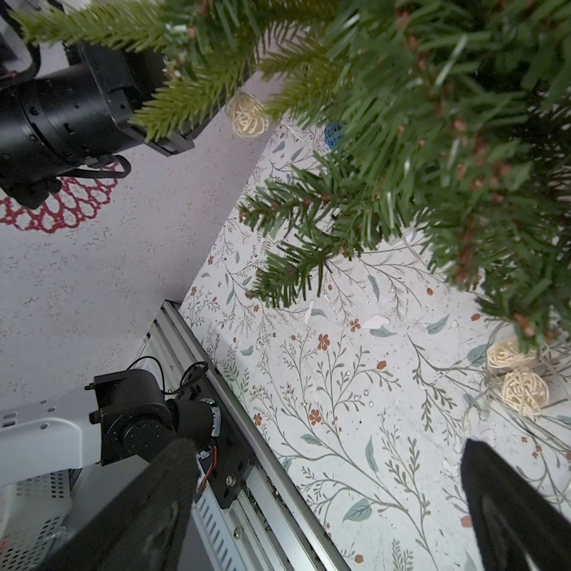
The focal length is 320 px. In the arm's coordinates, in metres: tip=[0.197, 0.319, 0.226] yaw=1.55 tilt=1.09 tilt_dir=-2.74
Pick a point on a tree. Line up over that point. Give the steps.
Tree: at (471, 93)
Spot straight below the gripper: (504, 462)
Gap right in the image ≈ 0.061 m, ignoring height (the point only appears left of the landing spot because of the viewpoint)
Gap up in the image ≈ 0.081 m
Image right, in the arm's axes = (cos(yaw), sin(yaw)) = (cos(1.55), sin(1.55)) = (0.021, 1.000)
Image up, in the arm's axes = (-sin(yaw), cos(yaw)) = (-1.000, 0.021)
Move = gap right * image right + gap up * image up = 0.061 * (0.021, 1.000) + 0.081 * (-1.000, 0.021) = (-0.080, 0.063) m
Goal = tip + move = (0.197, 0.319) + (-0.080, 0.063) = (0.117, 0.382) m
Length of the move = sqrt((-0.080)^2 + 0.063^2) = 0.102 m
Lined up before the move (within 0.02 m)? 0.102 >= 0.02, so no
